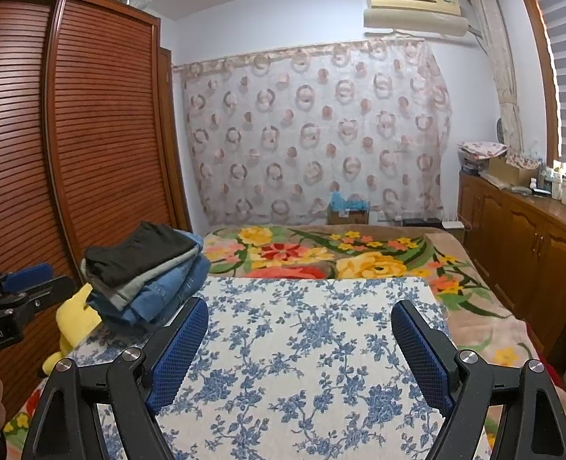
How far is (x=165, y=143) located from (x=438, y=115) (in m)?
1.995

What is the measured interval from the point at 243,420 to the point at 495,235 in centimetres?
181.7

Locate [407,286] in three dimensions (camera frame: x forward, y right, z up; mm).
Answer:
(489, 253, -117)

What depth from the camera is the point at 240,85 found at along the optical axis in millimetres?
2000

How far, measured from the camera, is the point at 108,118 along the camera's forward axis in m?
0.906

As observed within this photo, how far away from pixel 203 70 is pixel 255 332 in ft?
7.722

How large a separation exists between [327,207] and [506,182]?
144.9 cm

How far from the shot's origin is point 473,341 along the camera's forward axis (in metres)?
0.575

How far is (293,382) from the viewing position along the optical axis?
32.0cm

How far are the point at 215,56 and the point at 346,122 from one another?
1.314 metres

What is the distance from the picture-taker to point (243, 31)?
5.994 ft

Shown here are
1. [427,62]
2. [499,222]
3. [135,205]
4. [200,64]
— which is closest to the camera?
[135,205]

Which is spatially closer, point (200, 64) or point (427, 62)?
point (427, 62)

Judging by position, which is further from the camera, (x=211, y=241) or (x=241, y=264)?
(x=211, y=241)

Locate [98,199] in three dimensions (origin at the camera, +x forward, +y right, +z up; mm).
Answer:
(901, -772, 124)

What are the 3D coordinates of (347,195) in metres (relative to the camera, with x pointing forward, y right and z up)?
(2.163, 0.538, 0.287)

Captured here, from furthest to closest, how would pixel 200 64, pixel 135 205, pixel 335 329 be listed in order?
pixel 200 64
pixel 135 205
pixel 335 329

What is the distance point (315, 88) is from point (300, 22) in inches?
25.09

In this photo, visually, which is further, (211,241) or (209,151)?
(209,151)

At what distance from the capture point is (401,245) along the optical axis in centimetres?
126.2

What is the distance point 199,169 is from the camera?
2.344 metres

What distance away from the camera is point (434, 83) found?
1634 mm

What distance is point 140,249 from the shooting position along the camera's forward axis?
0.490 meters
